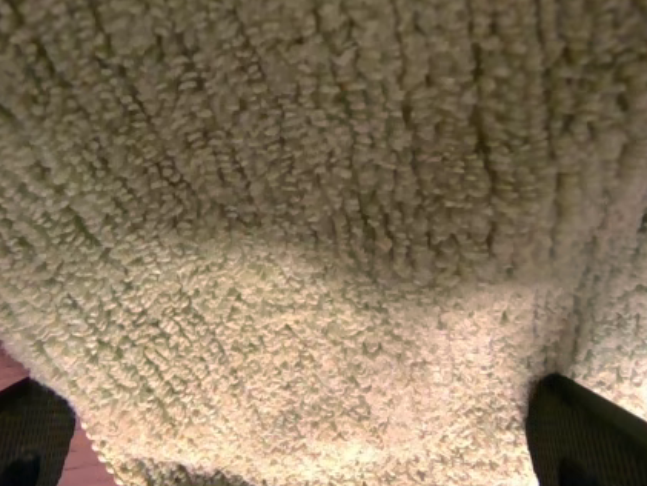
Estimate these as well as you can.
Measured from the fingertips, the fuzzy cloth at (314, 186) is 4.6 cm away.
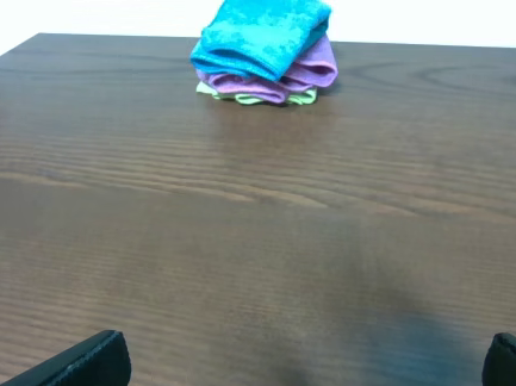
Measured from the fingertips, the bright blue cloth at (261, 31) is 37.0 cm away.
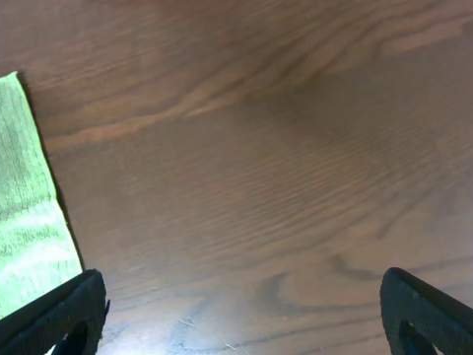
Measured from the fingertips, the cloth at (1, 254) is 32.1 cm away.
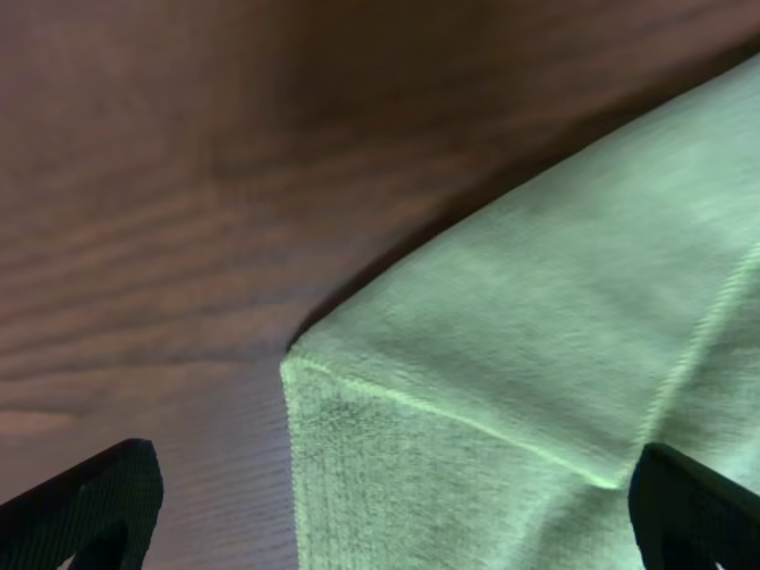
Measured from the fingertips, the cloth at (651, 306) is 13.2 cm away.
